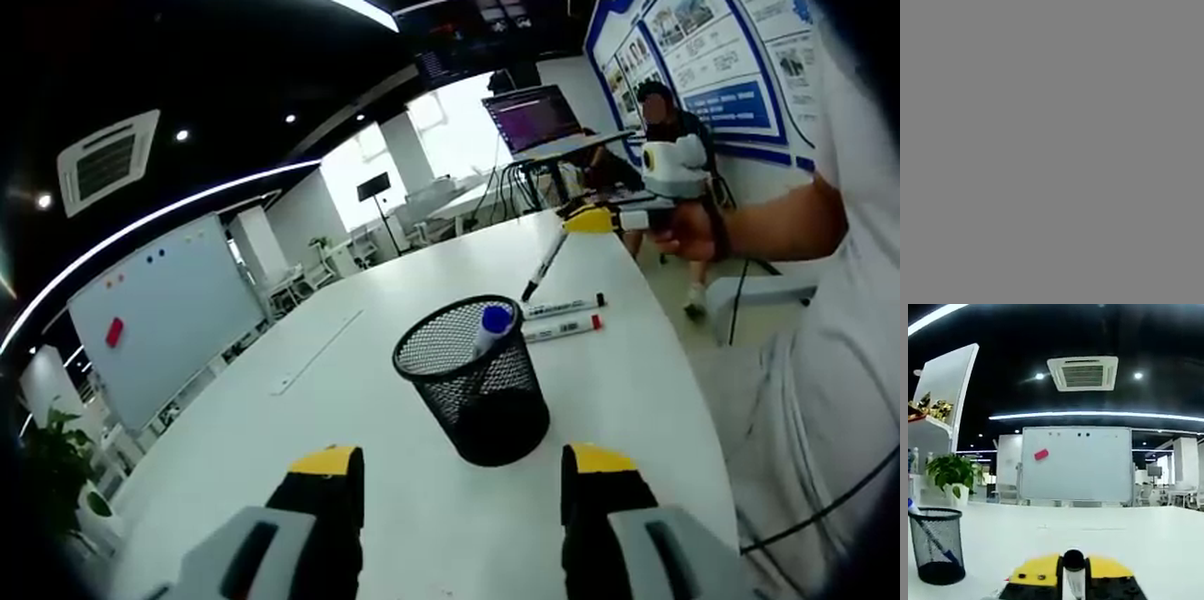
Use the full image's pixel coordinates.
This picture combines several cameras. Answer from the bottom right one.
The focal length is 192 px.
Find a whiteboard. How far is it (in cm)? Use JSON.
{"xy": [1075, 464], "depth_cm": 148.7}
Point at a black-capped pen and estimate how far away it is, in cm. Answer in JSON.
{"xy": [1073, 573], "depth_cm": 11.1}
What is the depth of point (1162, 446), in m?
6.010
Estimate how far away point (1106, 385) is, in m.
2.883
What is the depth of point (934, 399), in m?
1.227
